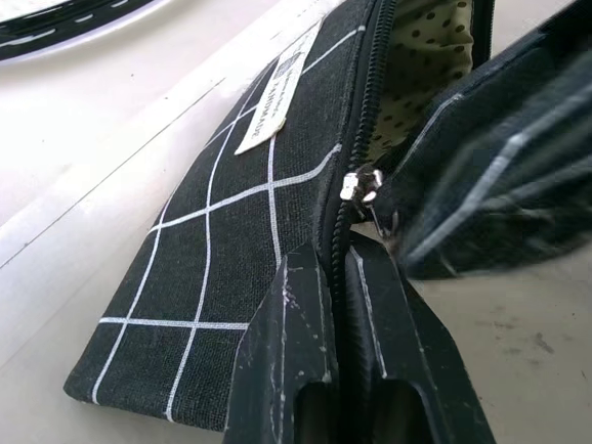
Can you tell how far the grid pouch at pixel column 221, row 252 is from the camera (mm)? around 129 millimeters
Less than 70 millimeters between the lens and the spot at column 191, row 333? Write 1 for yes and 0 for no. 0
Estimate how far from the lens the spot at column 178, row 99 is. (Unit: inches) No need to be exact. around 9 inches
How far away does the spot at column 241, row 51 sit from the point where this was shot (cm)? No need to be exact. around 25 centimeters
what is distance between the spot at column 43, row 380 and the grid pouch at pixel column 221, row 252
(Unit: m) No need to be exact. around 0.09 meters
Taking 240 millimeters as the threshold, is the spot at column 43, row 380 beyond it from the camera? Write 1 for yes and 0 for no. 0
